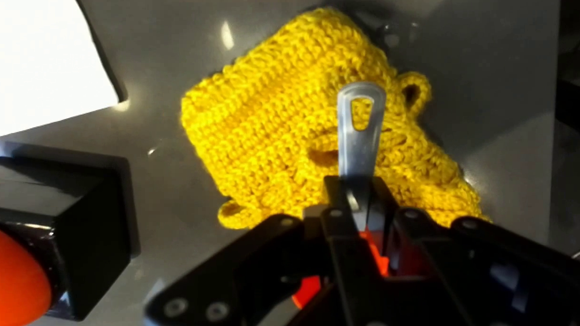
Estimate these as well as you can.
Report the depth value at point (163,121). Answer in inches. A rough figure will do. Tell me briefly.
11 inches.
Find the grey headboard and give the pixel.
This image doesn't seem to have a grey headboard in it.
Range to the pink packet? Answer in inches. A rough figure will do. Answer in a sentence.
I'd need a view that shows the pink packet, and this one doesn't.
